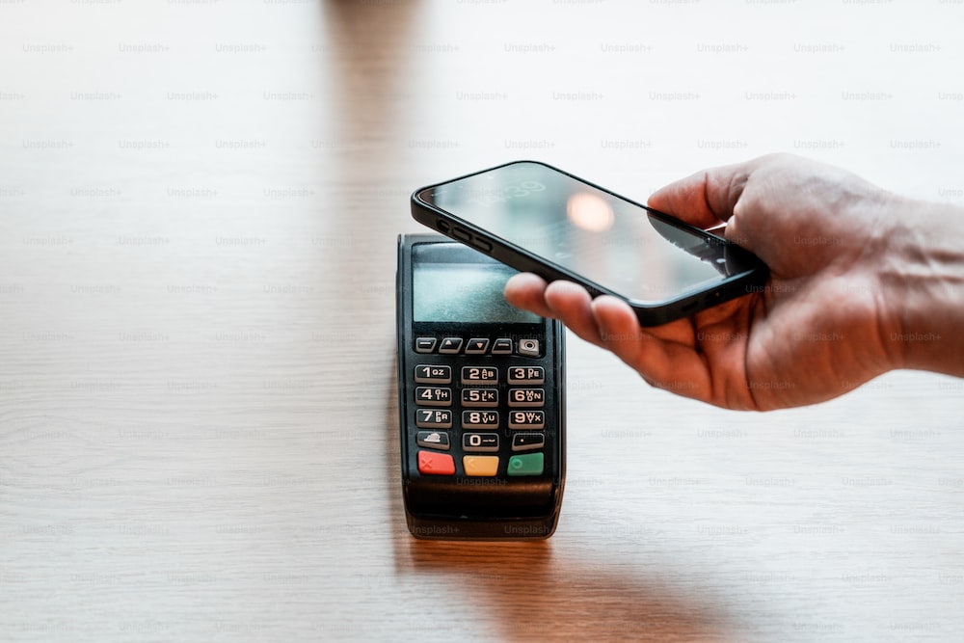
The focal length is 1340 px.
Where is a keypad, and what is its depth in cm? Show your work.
Position in the image: (481, 407)
Opposite edges: (467, 336), (495, 475)
Span in the image = sqrt((495 - 467)^2 + (475 - 336)^2) = 142 px
Physical span: about 6.4 cm
Depth = focal length * physical span / span in the image = 1340 * 6.4 / 142 = 60.4 cm
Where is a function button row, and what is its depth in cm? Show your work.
Position in the image: (480, 464)
Opposite edges: (418, 464), (545, 465)
Span in the image = sqrt((545 - 418)^2 + (465 - 464)^2) = 127 px
Physical span: about 5.6 cm
Depth = focal length * physical span / span in the image = 1340 * 5.6 / 127 = 59.1 cm
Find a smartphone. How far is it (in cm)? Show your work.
Position in the image: (588, 239)
Opposite edges: (417, 190), (756, 288)
Span in the image = sqrt((756 - 417)^2 + (288 - 190)^2) = 353 px
Physical span: about 16.8 cm
Depth = focal length * physical span / span in the image = 1340 * 16.8 / 353 = 63.8 cm
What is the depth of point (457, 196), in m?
0.648
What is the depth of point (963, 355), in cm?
59.7
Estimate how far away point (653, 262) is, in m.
0.629
